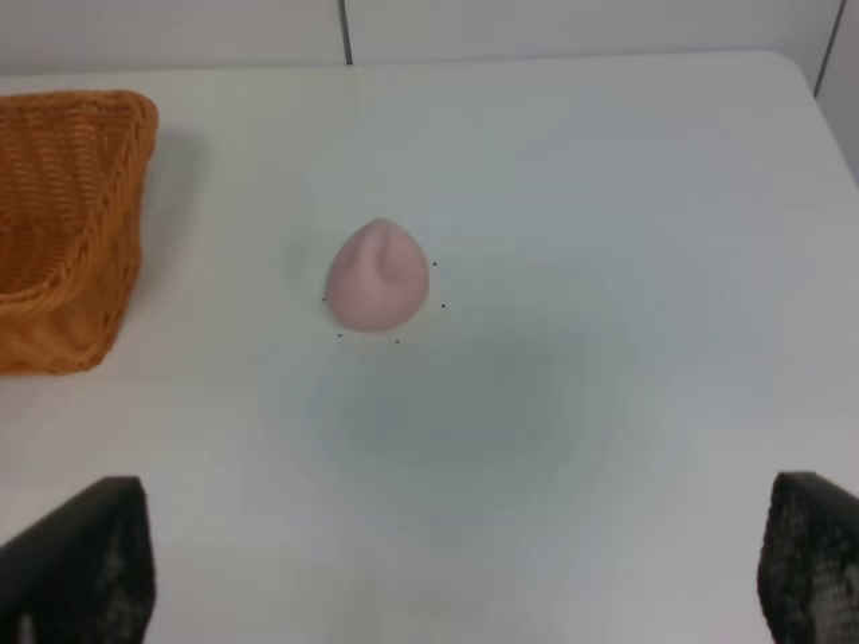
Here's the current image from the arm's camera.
1. How wide is the peach seen at (x=379, y=275), for grasping purposes?
1: 2.0 cm
2: 6.8 cm
3: 3.7 cm
2
2. Camera-wise, the peach seen at (x=379, y=275) or the basket seen at (x=61, y=228), which is closer?
1: the peach
2: the basket
1
